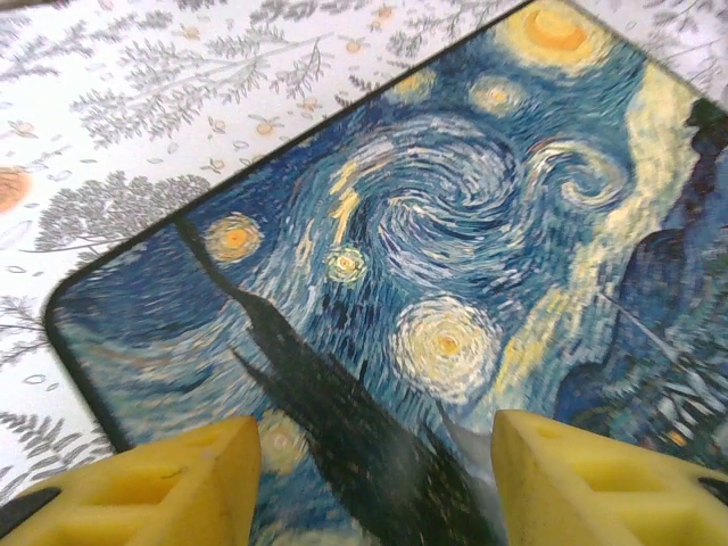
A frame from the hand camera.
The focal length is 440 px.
Input: distance from camera to the spot at 146,357? No need to be exact.
Output: ~12 centimetres.
Input: Quick one: how much further out is the spot at 112,189 than the spot at 503,374? No need to be exact.
Output: ~11 centimetres.
Input: Compute the depth of the spot at 239,238 in camera coordinates. No need to be exact.
Output: ~14 centimetres.
Input: The spot at 673,315 is how far from the camera? No need to be exact.
Output: ~14 centimetres.
Input: closer to camera: the spot at 281,476 or the spot at 206,43?
Output: The spot at 281,476.
Input: How far is the spot at 673,315 located from the spot at 239,238? No need to be exact.
Output: ~14 centimetres.
